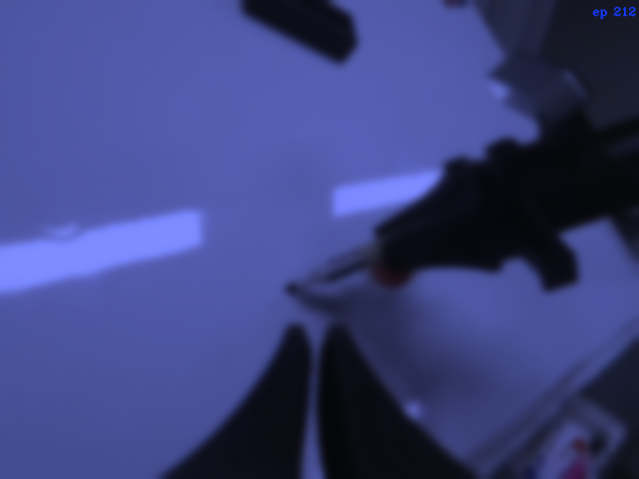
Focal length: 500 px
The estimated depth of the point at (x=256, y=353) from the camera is 304 millimetres.
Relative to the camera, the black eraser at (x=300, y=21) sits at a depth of 466 millimetres.
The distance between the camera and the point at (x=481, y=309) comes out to 468 millimetres.
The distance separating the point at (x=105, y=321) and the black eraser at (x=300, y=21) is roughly 333 millimetres.
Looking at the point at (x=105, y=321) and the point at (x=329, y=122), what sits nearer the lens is the point at (x=105, y=321).
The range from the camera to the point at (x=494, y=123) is 674 millimetres.
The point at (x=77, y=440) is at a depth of 231 millimetres.
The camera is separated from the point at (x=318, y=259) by 371 millimetres.
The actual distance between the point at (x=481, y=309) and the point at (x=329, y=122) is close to 222 millimetres.
